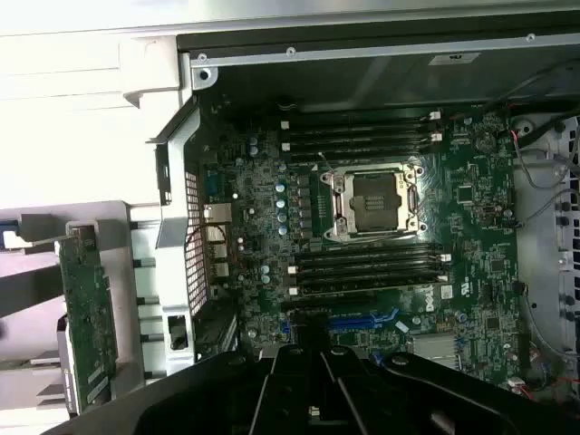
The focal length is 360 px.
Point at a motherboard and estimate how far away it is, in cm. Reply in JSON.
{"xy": [369, 221], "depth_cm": 35.0}
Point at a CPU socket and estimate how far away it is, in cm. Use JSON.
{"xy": [373, 195], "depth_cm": 34.9}
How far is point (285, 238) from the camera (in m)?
0.351
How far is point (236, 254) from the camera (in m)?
0.347
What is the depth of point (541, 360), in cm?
36.0
